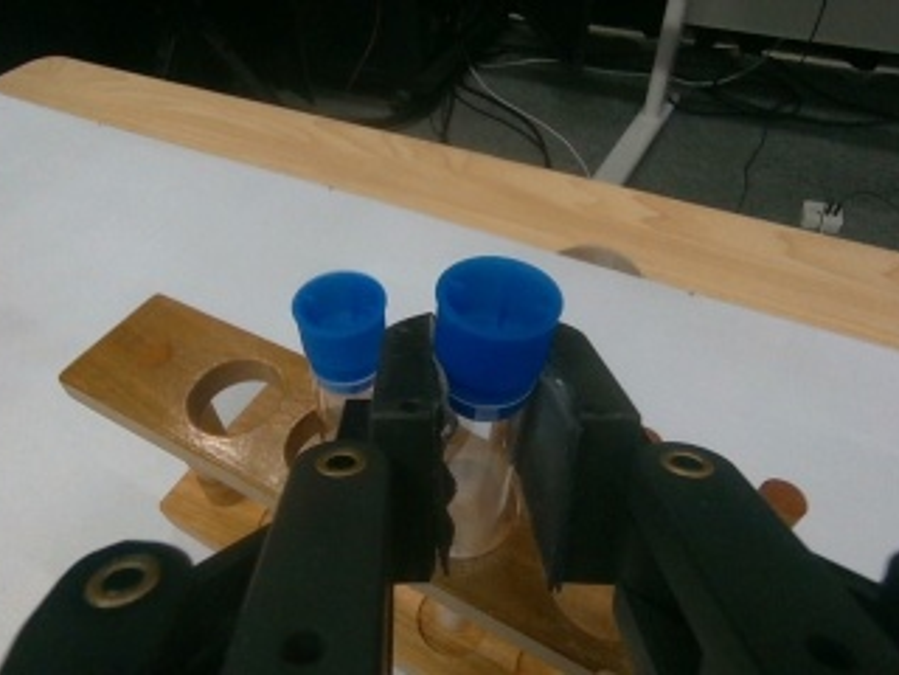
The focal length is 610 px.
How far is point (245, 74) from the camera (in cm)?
145.8
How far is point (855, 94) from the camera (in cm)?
161.0
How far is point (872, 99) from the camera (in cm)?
158.3
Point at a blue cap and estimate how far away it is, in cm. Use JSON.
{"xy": [338, 305], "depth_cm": 9.2}
